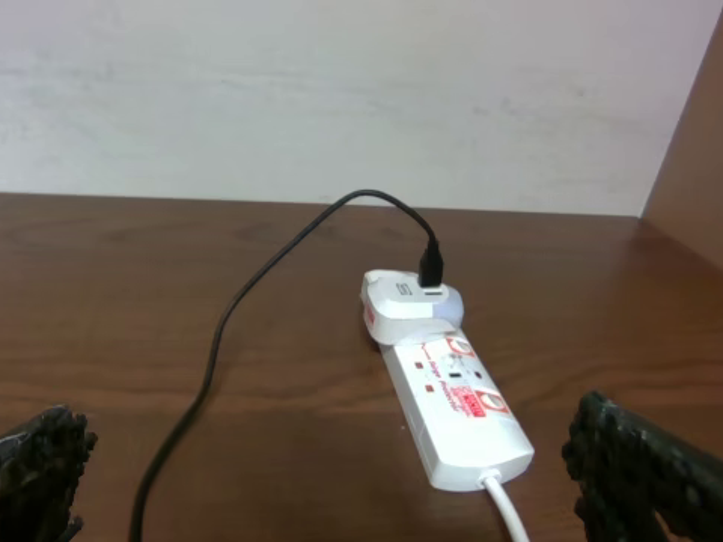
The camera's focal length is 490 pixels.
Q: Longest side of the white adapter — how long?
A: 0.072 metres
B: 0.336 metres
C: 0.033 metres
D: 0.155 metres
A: D
